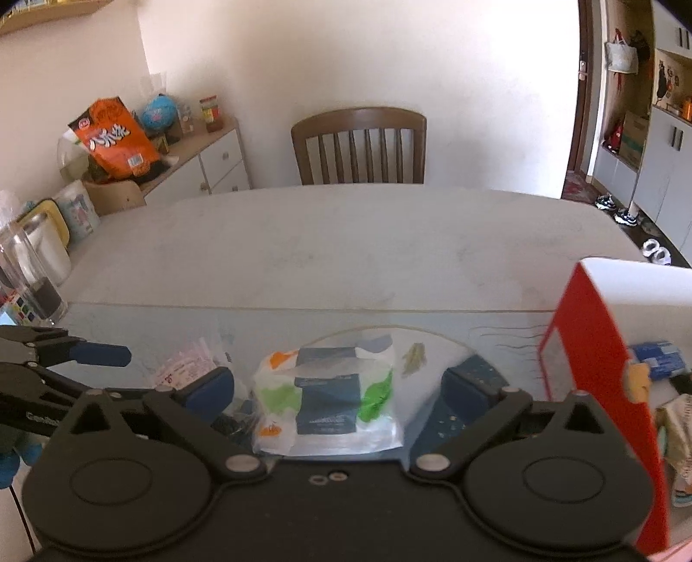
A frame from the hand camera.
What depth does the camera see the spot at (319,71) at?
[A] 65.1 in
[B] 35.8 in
[B] 35.8 in
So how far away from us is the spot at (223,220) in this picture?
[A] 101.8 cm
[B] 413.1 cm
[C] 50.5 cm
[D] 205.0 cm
[C] 50.5 cm
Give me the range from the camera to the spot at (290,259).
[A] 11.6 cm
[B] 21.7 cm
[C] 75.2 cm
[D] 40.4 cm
[D] 40.4 cm
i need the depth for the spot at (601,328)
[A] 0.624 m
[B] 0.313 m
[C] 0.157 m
[C] 0.157 m
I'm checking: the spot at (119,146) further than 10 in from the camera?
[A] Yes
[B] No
[A] Yes
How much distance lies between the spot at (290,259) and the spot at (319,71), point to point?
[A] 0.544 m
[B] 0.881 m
[B] 0.881 m
